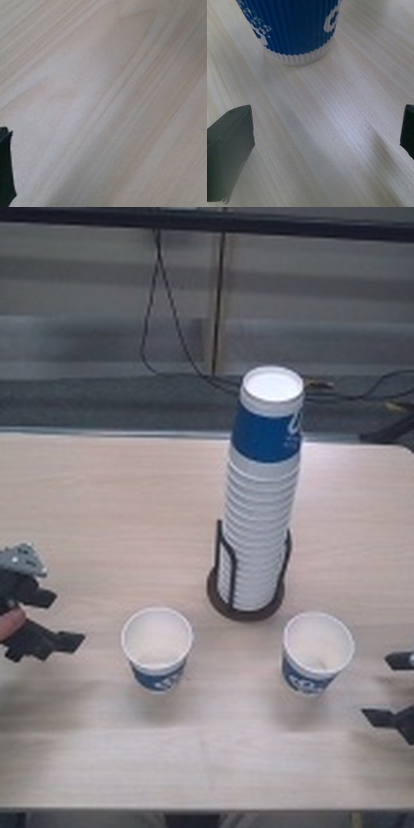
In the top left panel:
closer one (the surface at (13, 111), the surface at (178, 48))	the surface at (13, 111)
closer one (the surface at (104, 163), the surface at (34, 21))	the surface at (104, 163)
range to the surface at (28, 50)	18.0 centimetres
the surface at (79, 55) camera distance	18.4 centimetres
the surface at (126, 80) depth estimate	18.1 centimetres
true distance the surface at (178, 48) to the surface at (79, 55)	6.1 centimetres
